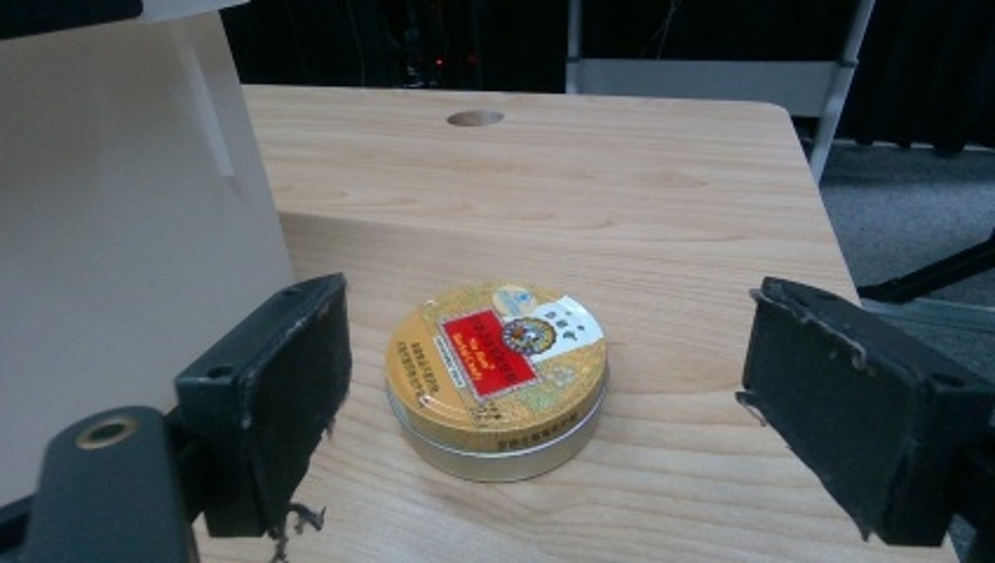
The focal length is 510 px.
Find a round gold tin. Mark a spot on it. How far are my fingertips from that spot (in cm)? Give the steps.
Where the fingertips would meet: at (537, 310), depth ≈ 11.2 cm
Round gold tin: at (498, 378), depth ≈ 15.3 cm
Ahead = object depth - fingertip depth = 15.3 - 11.2 = 4.1 cm
Right of the fingertips ≈ -0.8 cm
Down from the fingertips ≈ 2.3 cm
Total distance = sqrt(ahead^2 + right^2 + down^2) = sqrt(4.1^2 + (-0.8)^2 + 2.3^2) = 4.8 cm
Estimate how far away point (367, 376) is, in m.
0.190
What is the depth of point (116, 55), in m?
0.131
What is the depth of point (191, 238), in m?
0.163
